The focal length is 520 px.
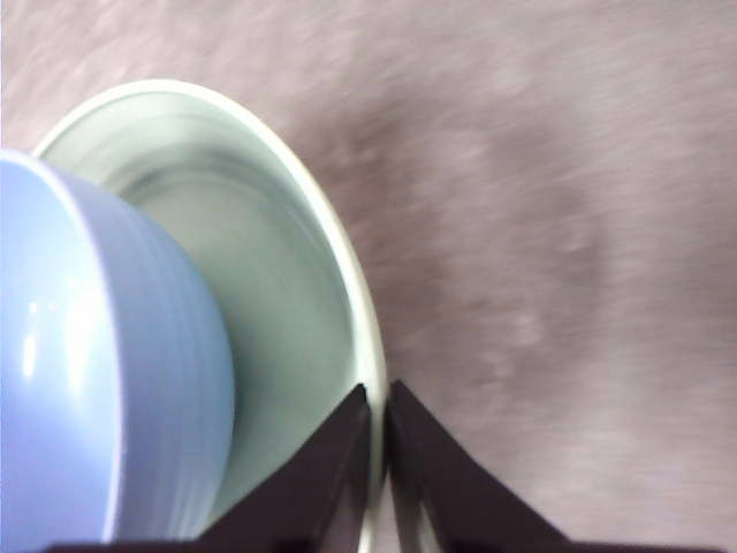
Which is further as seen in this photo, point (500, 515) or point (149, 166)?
point (149, 166)

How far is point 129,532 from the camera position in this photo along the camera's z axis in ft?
0.361

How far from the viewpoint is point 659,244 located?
18.9 cm

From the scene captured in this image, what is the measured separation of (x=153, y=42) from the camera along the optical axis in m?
0.388

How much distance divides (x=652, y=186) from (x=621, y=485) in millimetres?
108

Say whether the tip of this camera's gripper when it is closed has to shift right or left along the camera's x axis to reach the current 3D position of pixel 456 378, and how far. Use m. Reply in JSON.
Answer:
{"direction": "right", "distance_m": 0.031}

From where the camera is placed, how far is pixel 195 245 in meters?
0.194

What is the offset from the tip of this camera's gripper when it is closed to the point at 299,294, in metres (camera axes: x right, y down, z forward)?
(-0.027, -0.023, 0.050)

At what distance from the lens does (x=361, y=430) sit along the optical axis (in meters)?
0.098

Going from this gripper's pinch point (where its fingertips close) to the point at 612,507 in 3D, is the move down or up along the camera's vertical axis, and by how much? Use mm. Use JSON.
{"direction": "down", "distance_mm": 49}

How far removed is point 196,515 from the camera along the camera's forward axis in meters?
0.141

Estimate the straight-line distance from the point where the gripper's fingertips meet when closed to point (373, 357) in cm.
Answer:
1.2

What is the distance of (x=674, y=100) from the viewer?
0.199m

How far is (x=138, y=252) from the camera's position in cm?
13.5

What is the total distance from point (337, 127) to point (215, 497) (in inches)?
7.44

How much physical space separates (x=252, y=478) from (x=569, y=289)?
5.20 inches

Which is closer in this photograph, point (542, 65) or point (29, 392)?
point (29, 392)

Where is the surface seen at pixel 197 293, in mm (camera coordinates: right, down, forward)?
(-54, 5, 155)

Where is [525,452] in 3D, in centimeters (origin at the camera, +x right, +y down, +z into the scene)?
(5.4, 6.5, 19.2)

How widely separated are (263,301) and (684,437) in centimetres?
14.8

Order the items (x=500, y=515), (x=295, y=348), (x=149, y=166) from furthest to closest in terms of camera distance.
1. (x=149, y=166)
2. (x=295, y=348)
3. (x=500, y=515)

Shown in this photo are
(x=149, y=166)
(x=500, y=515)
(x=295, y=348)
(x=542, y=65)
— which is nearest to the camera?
(x=500, y=515)

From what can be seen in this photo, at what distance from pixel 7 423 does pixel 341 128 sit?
19.7cm

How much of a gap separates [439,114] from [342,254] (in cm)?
13.9

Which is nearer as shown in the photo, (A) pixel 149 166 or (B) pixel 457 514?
(B) pixel 457 514

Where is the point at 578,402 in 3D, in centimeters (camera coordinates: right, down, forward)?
(7.2, 4.6, 18.8)

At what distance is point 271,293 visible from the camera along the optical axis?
0.179 m
